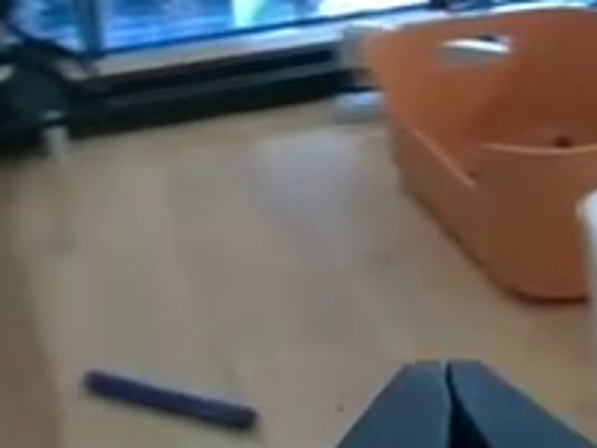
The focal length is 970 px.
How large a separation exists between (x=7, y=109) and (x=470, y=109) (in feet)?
0.991

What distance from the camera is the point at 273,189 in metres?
0.556

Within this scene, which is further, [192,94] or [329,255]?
[192,94]

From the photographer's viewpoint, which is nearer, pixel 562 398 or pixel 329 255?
pixel 562 398

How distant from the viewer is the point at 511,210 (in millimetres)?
401

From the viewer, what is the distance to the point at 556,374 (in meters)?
0.376

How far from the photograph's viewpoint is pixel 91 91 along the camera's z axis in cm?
68.5

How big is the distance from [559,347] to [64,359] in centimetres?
20.9

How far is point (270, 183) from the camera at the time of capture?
22.25 inches

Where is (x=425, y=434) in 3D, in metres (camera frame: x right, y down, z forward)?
(0.011, 0.018, 0.083)

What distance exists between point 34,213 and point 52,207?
0.010 m

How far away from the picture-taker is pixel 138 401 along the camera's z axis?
38.6 centimetres

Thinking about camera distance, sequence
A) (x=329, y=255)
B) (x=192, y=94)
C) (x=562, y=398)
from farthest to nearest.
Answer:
(x=192, y=94), (x=329, y=255), (x=562, y=398)

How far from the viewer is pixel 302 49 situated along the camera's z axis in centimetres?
72.2

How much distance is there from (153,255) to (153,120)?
0.632 feet

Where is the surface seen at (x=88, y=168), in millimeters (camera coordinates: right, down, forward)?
(-129, -34, 612)

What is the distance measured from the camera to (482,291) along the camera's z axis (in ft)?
1.433

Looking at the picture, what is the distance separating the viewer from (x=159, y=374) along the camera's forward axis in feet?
1.322

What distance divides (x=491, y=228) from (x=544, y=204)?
3.4 centimetres

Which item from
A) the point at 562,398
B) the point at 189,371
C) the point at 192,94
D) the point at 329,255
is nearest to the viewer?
the point at 562,398

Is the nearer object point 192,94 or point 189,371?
point 189,371

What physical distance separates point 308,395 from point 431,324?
70 millimetres

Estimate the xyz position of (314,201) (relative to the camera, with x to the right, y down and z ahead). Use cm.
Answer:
(1.0, -1.2, 53.9)
